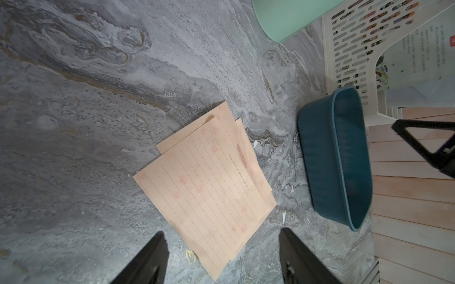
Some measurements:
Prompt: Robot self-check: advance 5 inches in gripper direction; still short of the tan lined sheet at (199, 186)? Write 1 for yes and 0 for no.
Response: 0

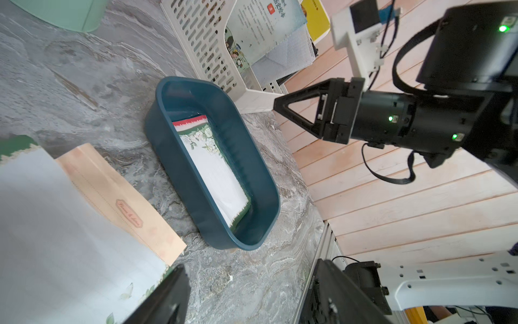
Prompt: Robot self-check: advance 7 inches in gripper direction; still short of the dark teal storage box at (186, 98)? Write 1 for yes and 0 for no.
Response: 1

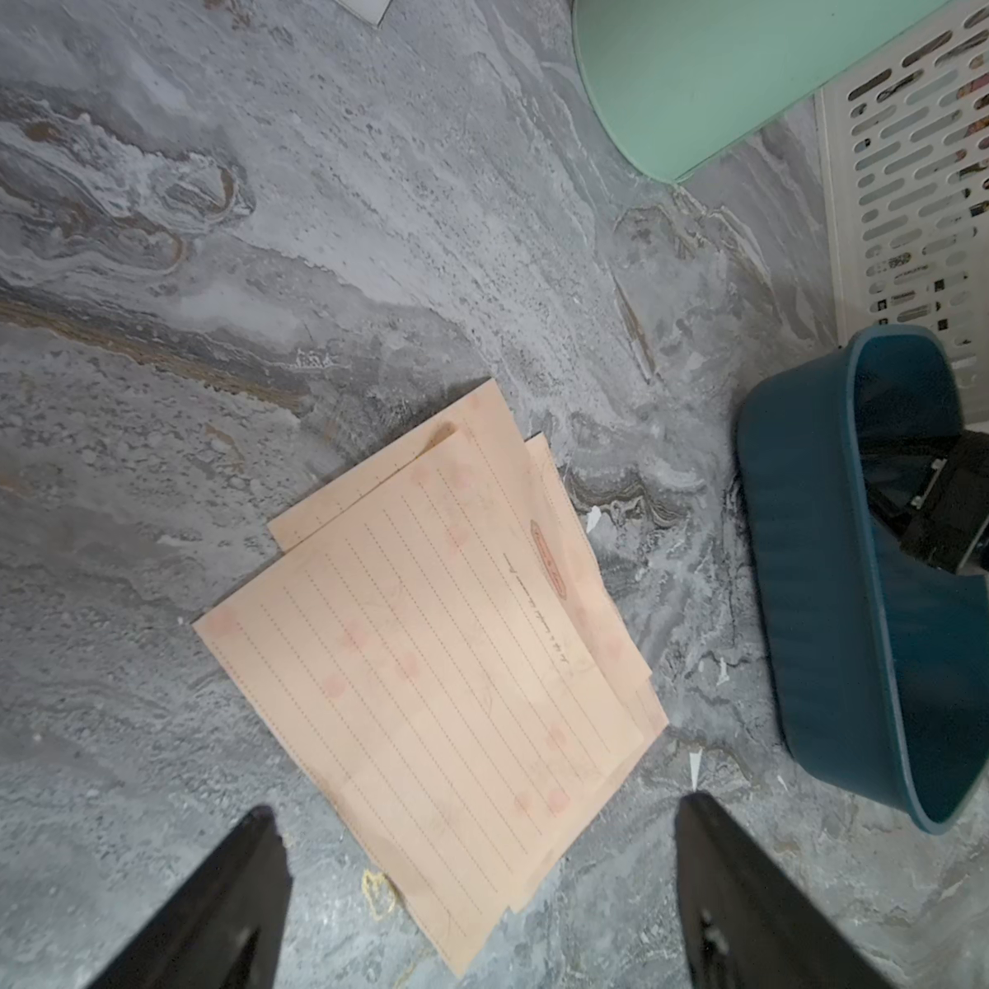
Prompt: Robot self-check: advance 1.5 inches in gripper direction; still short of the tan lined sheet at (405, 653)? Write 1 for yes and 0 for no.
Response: 1

